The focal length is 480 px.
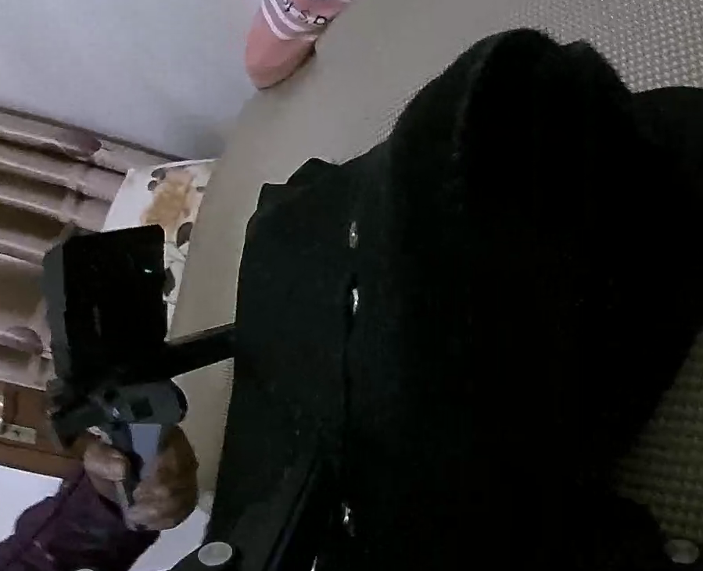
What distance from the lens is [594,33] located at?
0.148 metres

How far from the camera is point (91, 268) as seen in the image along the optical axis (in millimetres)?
213

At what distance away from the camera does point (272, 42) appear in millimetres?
519

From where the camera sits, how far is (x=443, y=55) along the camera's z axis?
242 millimetres

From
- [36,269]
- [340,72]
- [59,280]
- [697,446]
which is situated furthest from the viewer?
[36,269]

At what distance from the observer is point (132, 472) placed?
0.758 ft

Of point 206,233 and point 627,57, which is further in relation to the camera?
point 206,233

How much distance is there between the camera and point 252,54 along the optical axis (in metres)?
0.571

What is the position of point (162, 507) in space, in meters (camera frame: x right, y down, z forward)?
(-0.112, 0.119, 0.234)

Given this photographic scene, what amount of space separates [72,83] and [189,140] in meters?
0.390

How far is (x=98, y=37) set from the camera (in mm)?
828

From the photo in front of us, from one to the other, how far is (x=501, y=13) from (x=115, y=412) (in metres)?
0.276

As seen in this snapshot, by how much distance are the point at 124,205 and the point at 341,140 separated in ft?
3.071

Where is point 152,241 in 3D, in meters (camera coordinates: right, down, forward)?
(-0.108, -0.025, 0.242)

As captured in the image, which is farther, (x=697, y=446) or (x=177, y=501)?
(x=177, y=501)

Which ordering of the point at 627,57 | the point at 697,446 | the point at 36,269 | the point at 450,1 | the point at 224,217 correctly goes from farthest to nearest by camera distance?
the point at 36,269
the point at 224,217
the point at 450,1
the point at 627,57
the point at 697,446

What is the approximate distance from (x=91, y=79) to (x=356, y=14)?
2.991 feet

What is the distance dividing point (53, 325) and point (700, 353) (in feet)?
0.857

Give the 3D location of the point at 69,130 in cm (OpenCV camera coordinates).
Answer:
(-85.7, -47.1, 119.8)

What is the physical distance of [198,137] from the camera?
4.045 ft

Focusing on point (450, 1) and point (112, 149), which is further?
point (112, 149)

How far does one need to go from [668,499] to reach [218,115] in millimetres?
1205

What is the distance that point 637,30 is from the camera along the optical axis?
5.09 inches
